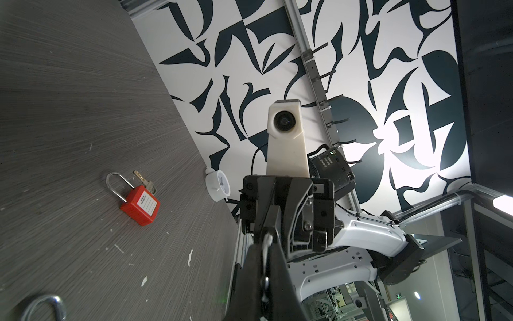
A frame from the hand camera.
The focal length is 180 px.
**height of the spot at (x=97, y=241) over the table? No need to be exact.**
0 millimeters

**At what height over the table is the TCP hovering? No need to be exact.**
208 millimeters

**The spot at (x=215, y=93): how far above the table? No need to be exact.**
116 millimeters

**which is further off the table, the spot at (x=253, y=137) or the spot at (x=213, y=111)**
the spot at (x=253, y=137)

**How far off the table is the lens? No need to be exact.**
237 millimeters

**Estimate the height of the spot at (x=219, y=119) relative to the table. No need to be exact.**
91 millimeters

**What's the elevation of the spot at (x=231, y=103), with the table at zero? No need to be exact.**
153 millimeters

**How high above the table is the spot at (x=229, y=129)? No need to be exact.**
108 millimeters

